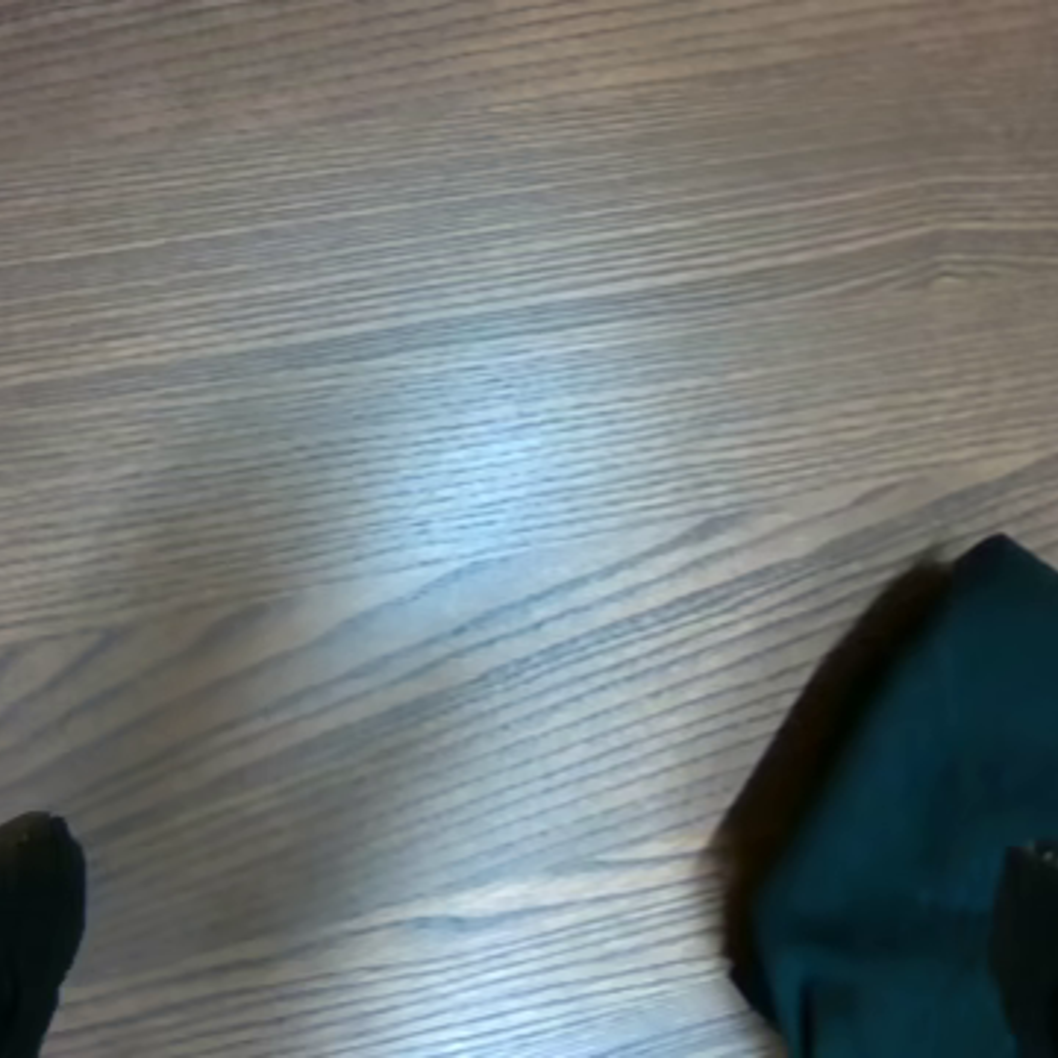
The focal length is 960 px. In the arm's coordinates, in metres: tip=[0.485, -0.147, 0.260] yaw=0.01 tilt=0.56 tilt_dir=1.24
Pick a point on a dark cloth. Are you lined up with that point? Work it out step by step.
Dark cloth: pixel (1047, 733)
Where the gripper would land: (392, 668)
Gap right in the picture ≈ 0.236 m
Gap up in the picture ≈ -0.021 m
Picture right, in the arm's axes = (cos(yaw), sin(yaw)) = (cos(0.01), sin(0.01)) = (1.000, 0.010)
Picture up, in the arm's axes = (-sin(yaw), cos(yaw)) = (-0.010, 1.000)
Move = gap right * picture right + gap up * picture up = 0.236 * (1.000, 0.010) + (-0.021) * (-0.010, 1.000) = (0.236, -0.019) m
Target = tip + move = (0.485, -0.147) + (0.236, -0.019) = (0.721, -0.166) m
Distance to move = sqrt(0.236^2 + (-0.019)^2) = 0.237 m
Lined up (within 0.02 m)? 0.237 >= 0.02, so no
